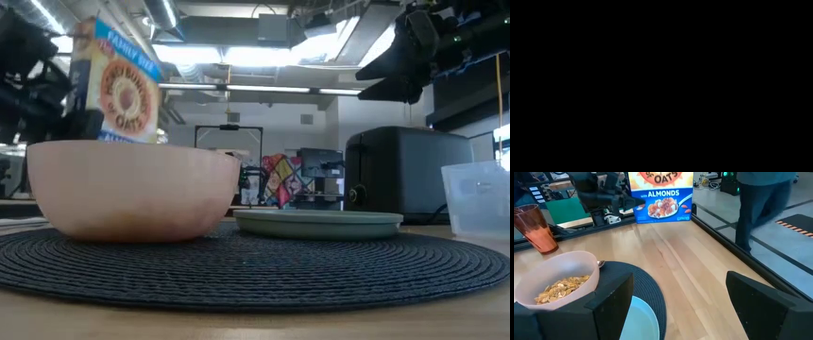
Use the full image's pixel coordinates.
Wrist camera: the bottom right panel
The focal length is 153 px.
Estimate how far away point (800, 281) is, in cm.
137.0
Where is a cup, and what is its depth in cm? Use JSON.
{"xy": [535, 228], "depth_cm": 49.2}
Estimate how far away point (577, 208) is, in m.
1.74
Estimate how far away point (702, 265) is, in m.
0.42
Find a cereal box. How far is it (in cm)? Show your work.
Location: (661, 195)
Opposite edges: (638, 197), (692, 197)
Span in the image = 692 - 638 = 54 px
True span ≈ 18.1 cm
Distance from the camera = focal length × true span / span in the image = 153 × 18.1 / 54 = 51.3 cm
